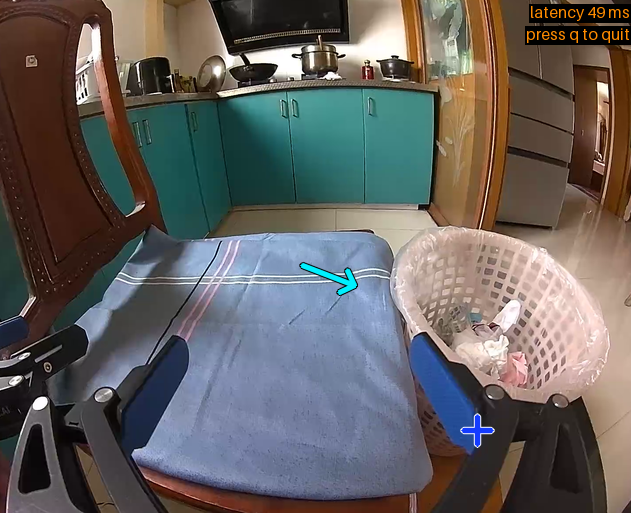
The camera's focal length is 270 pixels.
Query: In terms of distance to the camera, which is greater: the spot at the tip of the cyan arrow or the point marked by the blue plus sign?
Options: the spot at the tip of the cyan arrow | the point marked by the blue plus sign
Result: the spot at the tip of the cyan arrow
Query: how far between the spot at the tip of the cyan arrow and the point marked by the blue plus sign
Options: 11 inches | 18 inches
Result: 11 inches
